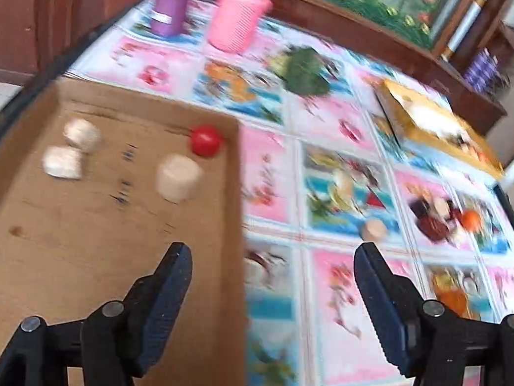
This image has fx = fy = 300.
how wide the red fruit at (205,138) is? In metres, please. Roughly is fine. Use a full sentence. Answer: The true width of the red fruit at (205,138) is 0.03 metres.
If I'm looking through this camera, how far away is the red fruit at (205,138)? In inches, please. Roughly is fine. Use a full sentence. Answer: The red fruit at (205,138) is at a depth of 11 inches.
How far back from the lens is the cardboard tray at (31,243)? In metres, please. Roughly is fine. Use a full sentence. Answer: The cardboard tray at (31,243) is at a depth of 0.17 metres.
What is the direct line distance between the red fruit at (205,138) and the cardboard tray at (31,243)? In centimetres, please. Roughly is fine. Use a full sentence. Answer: The red fruit at (205,138) and the cardboard tray at (31,243) sit about 19 centimetres from each other.
